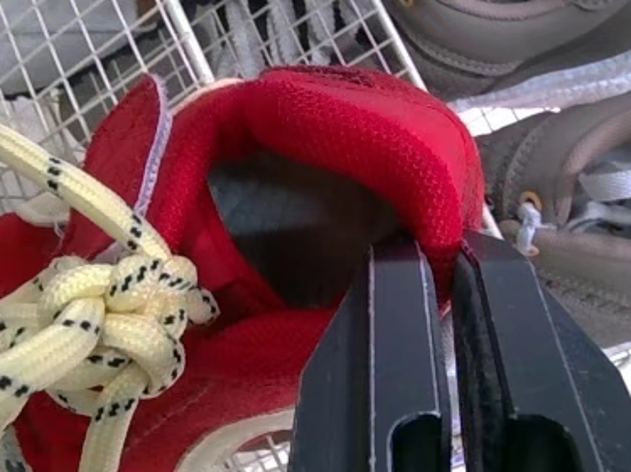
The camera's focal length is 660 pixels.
**Question:** Length of the straight line joining the point at (505,268) and the point at (623,2), in cm? Return JSON.
**Answer:** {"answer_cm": 16.6}

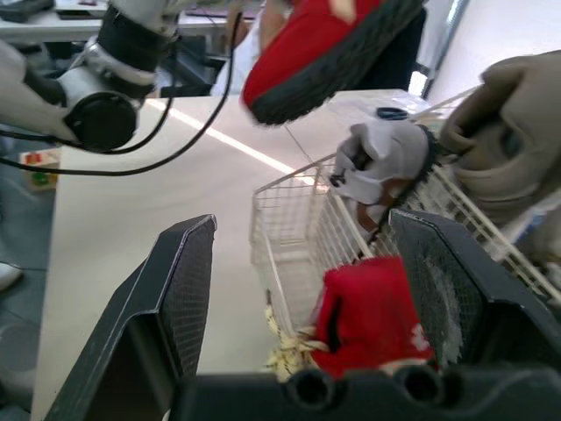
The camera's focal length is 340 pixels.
**Question:** Length of the straight line joining the point at (200,311) and the point at (467,279), in cm? Return JSON.
**Answer:** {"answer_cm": 5.8}

